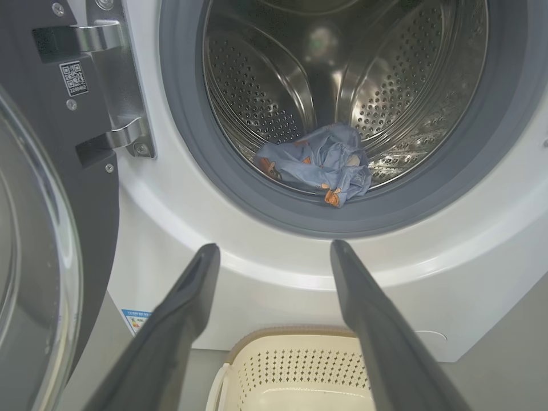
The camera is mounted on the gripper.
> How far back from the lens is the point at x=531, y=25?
Around 19 cm.
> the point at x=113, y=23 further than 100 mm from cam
Yes.
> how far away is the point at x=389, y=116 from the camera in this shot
Around 57 cm.
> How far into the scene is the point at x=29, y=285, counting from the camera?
Around 15 cm.
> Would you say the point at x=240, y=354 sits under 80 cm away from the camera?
Yes.
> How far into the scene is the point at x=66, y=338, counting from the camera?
Around 13 cm.
